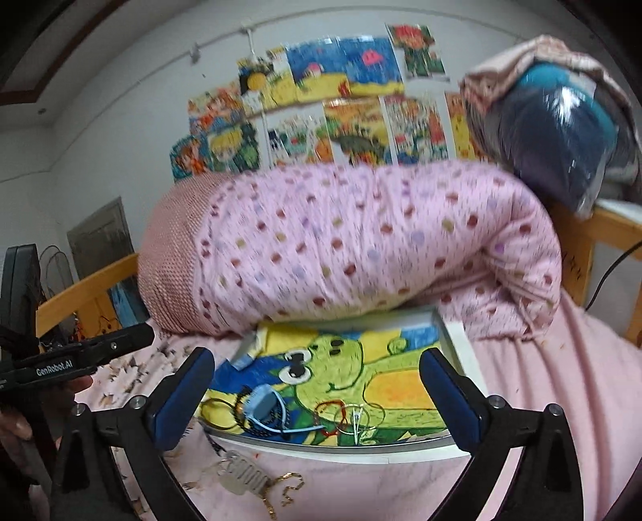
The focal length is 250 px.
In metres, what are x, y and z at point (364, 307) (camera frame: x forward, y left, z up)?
(0.379, -0.075, -0.045)

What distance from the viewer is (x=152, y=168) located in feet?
3.397

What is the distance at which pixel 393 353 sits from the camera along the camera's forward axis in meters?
0.366

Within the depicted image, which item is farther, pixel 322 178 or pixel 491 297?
pixel 322 178

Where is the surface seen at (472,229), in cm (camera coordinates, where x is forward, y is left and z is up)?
(29.1, -21.7, 7.0)

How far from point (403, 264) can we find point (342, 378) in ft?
0.617

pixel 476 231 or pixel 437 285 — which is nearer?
pixel 476 231

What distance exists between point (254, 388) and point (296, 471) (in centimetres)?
16.7

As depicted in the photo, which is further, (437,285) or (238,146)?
(238,146)

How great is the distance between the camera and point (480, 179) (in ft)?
0.955

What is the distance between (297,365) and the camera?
1.296 ft

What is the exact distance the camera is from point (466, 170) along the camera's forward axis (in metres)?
0.334

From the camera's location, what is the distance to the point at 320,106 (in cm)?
89.0

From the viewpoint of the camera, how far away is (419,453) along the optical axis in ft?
0.676

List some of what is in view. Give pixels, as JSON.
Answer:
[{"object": "gold chain", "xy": [286, 497]}]

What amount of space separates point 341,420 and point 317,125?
3.512 feet

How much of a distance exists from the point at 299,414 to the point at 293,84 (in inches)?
47.15

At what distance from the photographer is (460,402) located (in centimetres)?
6.8
